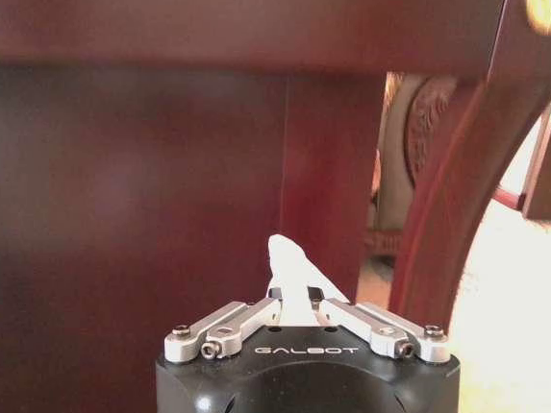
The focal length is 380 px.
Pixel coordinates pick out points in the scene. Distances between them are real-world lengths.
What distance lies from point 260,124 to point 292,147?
0.245ft

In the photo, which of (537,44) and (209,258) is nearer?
(537,44)

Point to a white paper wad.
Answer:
(289, 261)

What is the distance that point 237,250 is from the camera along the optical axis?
2.413 ft

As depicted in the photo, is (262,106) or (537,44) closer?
(537,44)

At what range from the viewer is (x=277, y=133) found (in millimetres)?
668

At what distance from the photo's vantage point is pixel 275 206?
2.365 feet

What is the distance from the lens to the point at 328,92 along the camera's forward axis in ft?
2.15

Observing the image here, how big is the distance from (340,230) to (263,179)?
0.20 m

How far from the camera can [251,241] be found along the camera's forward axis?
28.91 inches

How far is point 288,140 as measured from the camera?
67.9 cm

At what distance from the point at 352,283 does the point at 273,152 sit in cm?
35.0

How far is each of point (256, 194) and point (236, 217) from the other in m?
0.06

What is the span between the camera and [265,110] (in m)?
0.65

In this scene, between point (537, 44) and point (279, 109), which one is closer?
point (537, 44)

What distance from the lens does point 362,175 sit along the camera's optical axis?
73.0 centimetres

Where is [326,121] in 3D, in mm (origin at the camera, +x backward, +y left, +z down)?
(-680, -93, -155)

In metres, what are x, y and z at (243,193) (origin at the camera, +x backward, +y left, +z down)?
(-0.698, 0.058, -0.025)
